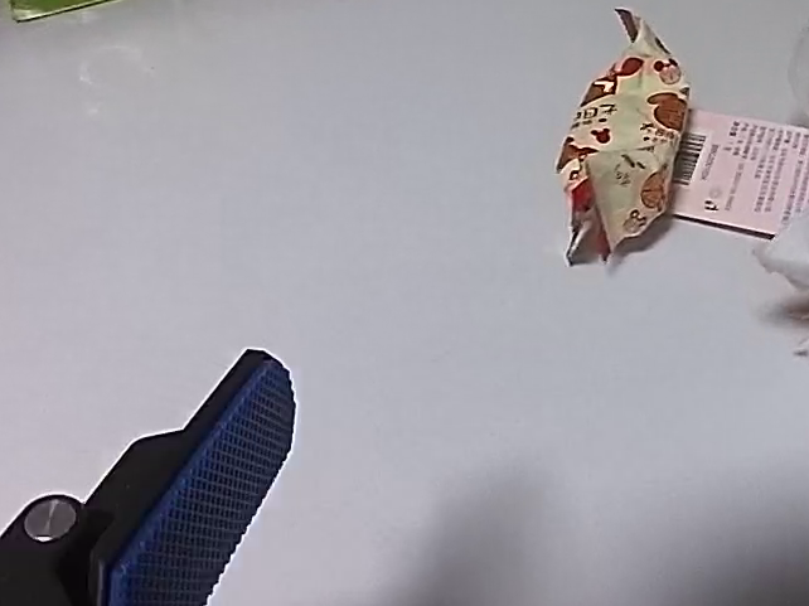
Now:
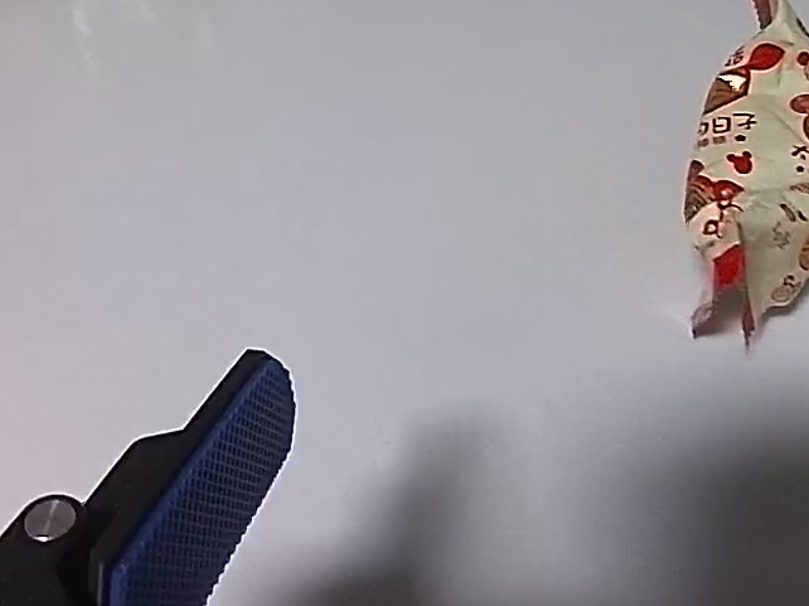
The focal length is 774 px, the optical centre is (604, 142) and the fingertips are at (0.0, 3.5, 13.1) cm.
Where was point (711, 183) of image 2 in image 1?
[577, 149]
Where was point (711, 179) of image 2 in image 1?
[578, 146]
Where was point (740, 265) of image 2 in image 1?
[590, 195]
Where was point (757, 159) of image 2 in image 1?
[614, 133]
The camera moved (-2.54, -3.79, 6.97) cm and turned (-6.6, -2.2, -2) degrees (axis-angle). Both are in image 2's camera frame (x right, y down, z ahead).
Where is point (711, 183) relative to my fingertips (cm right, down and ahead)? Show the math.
Same point in image 1: (577, 149)
Lens distortion: small
With the camera's turn undone = (577, 149) rotated by (6.6, 2.2, 2) degrees = (608, 59)
Shift in y = 59 − 183 = -124 px
Pixels from centre = 59 − 142 = -83 px
Depth = (focal length × move down − pixels from centre × move ahead) ÷ shift = (774 × (-3.79) − (-83) × 6.97) ÷ (-124) = (-2933.46 − (-578.51)) ÷ (-124) = -2354.95 ÷ (-124) = 19.0 cm
Right of the camera = (x − centre x) × depth ÷ focal length = (711 − 604) × 19.0 ÷ 774 = 2.6 cm
Down from the camera = (y − centre y) × depth ÷ focal length = (183 − 142) × 19.0 ÷ 774 = 1.0 cm
From the fingertips = (right, down, depth) − fingertips = (2.6, 1.0, 19.0) − (0.0, 3.5, 13.1) = (2.6, -2.5, 5.9) cm
Would the fingertips close on that exact spot? no
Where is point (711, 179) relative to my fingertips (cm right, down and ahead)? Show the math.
Same point in image 1: (578, 146)
Lens distortion: small
With the camera's turn undone = (578, 146) rotated by (6.6, 2.2, 2) degrees = (609, 56)
Shift in y = 56 − 179 = -123 px
Pixels from centre = 56 − 142 = -86 px
Depth = (focal length × move down − pixels from centre × move ahead) ÷ shift = (774 × (-3.79) − (-86) × 6.97) ÷ (-123) = (-2933.46 − (-599.42)) ÷ (-123) = -2334.04 ÷ (-123) = 19.0 cm
Right of the camera = (x − centre x) × depth ÷ focal length = (711 − 604) × 19.0 ÷ 774 = 2.6 cm
Down from the camera = (y − centre y) × depth ÷ focal length = (179 − 142) × 19.0 ÷ 774 = 0.9 cm
From the fingertips = (right, down, depth) − fingertips = (2.6, 0.9, 19.0) − (0.0, 3.5, 13.1) = (2.6, -2.6, 5.9) cm
Would the fingertips close on that exact spot? no
